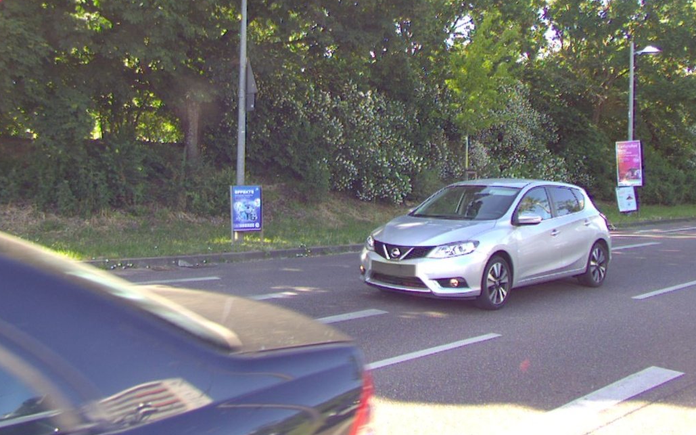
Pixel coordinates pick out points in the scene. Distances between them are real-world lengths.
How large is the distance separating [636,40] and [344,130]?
15501 millimetres

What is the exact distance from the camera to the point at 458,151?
26.0 meters

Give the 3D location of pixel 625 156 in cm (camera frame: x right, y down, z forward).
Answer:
(1016, -223, 2649)

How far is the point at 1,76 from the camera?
1110 centimetres

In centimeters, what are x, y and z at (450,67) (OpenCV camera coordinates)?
(392, -564, 2666)

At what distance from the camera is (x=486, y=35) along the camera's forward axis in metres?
25.3

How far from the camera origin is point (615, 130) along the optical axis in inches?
1425

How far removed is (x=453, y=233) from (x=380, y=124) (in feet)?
47.7

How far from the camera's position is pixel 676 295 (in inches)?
368

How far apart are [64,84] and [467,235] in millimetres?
8960

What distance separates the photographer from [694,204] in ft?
110

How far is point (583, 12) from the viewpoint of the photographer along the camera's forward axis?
30.1 meters

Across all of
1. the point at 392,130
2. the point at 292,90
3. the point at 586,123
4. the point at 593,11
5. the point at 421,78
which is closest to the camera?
the point at 292,90

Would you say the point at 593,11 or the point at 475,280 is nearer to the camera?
the point at 475,280

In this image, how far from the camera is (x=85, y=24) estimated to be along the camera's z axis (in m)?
12.2

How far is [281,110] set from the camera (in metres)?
19.9

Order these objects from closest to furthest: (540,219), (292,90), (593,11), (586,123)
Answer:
(540,219)
(292,90)
(593,11)
(586,123)

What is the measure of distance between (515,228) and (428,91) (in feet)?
61.4

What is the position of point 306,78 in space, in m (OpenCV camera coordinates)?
(-1.41, -4.52, 22.50)

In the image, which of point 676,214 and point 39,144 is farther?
point 676,214

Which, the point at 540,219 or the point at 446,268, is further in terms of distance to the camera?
the point at 540,219

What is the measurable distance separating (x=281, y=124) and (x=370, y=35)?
5.08m

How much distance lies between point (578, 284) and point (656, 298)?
1247 millimetres
